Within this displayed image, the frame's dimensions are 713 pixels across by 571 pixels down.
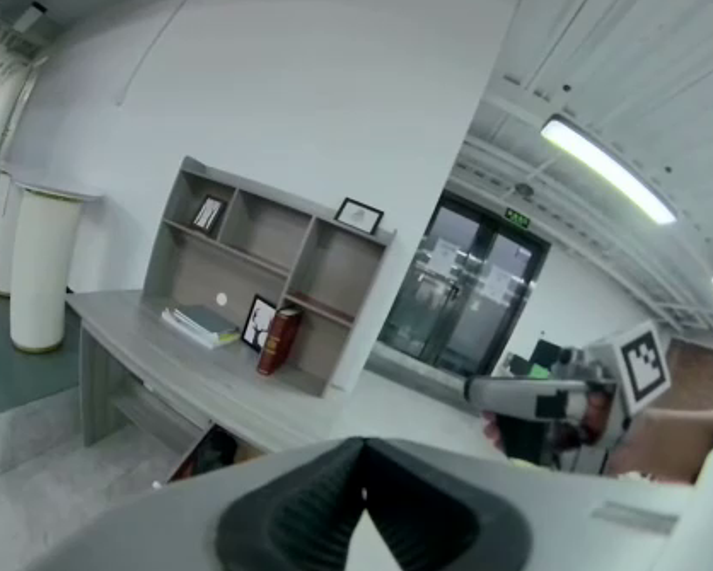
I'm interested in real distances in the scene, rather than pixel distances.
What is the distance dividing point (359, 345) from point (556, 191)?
2910 mm

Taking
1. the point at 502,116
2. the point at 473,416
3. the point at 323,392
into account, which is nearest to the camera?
the point at 323,392

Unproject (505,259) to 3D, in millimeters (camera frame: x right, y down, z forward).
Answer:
(2249, -426, 3615)

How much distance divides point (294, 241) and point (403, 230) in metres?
0.413

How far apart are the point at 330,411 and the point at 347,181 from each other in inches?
32.61

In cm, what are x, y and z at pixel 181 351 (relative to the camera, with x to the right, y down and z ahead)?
(-56.6, 20.3, 71.3)

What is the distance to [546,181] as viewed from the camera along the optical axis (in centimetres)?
228.4

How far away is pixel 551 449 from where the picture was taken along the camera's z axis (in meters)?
0.181

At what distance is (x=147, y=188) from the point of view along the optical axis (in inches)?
42.38

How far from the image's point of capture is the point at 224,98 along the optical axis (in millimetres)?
1025

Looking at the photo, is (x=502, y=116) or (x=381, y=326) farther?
(x=502, y=116)

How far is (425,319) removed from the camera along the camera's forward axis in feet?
12.226

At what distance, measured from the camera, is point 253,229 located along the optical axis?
0.998m

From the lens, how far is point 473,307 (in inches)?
144.09

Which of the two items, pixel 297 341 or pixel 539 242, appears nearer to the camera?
pixel 297 341

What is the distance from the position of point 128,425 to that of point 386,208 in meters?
1.635

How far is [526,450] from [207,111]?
62.25 inches

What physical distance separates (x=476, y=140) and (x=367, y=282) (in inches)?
92.12

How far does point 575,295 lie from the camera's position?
3.387 metres

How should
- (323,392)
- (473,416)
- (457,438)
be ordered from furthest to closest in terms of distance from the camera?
1. (473,416)
2. (457,438)
3. (323,392)

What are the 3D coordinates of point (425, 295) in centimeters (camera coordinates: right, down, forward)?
(102.1, 14.1, 373.4)

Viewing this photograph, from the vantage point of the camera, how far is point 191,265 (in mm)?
1036

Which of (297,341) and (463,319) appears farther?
(463,319)
